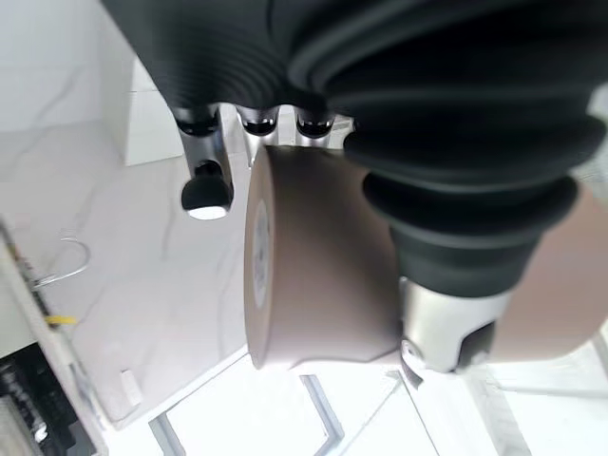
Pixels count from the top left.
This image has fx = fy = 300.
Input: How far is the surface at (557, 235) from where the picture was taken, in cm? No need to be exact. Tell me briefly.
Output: 11cm.
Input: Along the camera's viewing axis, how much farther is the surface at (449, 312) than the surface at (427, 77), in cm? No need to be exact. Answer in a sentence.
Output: The gap is 3cm.
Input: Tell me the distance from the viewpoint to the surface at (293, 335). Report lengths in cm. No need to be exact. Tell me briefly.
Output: 10cm, roughly.
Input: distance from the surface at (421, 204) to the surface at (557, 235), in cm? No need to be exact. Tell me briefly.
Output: Looks like 8cm.
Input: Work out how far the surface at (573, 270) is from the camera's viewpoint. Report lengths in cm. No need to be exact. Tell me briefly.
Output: Close to 11cm.
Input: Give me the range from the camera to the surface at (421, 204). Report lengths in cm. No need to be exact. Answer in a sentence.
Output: Its depth is about 7cm.
